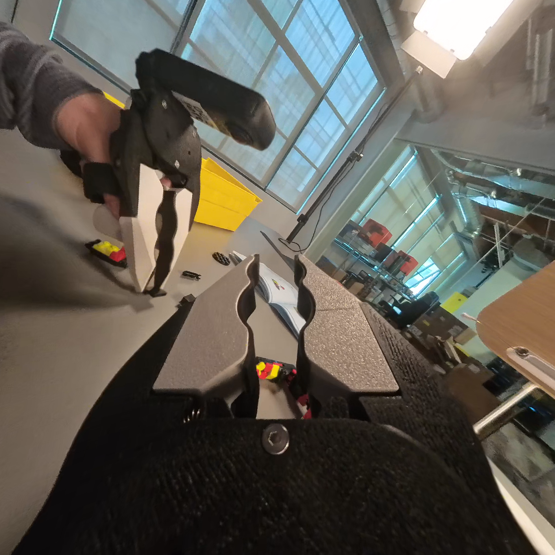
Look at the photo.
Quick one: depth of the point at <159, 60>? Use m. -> 0.18
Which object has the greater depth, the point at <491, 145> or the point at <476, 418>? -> point at <491, 145>
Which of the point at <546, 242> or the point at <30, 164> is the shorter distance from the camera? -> point at <30, 164>
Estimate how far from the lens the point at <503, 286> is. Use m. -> 4.96
